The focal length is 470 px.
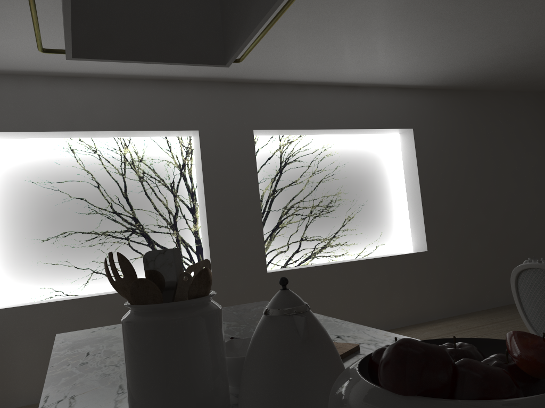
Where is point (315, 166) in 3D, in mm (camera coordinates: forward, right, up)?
(4835, 444, 390)

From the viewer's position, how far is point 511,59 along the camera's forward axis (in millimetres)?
4281

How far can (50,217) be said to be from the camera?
385 centimetres

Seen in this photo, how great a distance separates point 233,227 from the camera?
4.01 m

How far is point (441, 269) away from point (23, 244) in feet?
12.7

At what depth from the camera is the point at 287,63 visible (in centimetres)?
380

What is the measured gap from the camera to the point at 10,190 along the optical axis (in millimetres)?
3757

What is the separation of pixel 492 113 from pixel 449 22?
7.70ft

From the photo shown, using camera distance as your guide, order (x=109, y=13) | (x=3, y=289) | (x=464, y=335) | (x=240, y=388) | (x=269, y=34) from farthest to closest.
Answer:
1. (x=464, y=335)
2. (x=3, y=289)
3. (x=269, y=34)
4. (x=109, y=13)
5. (x=240, y=388)

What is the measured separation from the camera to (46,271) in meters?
3.80

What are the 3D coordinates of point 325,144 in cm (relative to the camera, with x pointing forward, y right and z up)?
(491, 56, 62)

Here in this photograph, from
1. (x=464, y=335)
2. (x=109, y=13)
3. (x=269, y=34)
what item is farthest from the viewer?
(x=464, y=335)

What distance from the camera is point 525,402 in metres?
0.37

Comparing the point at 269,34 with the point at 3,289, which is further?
the point at 3,289

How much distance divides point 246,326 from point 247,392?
0.93 meters

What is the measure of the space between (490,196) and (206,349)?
16.6 feet

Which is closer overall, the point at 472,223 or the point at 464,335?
the point at 464,335

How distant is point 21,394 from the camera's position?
330 cm

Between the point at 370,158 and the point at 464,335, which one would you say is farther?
the point at 370,158

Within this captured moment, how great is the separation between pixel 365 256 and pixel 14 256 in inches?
129

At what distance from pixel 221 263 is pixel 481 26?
2.70 metres

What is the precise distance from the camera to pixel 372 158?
201 inches

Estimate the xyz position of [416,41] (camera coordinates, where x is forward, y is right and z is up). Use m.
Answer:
(3.61, 1.11, 1.25)
